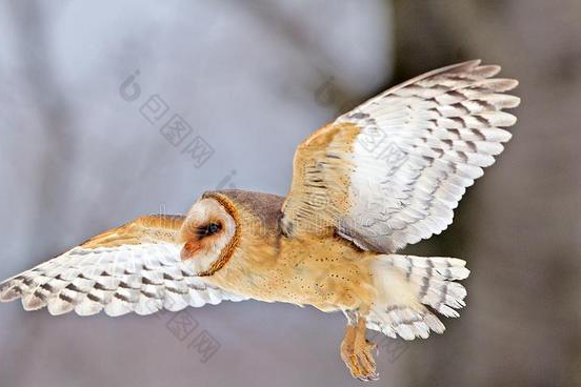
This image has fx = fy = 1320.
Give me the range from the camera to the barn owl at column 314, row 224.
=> 148 centimeters
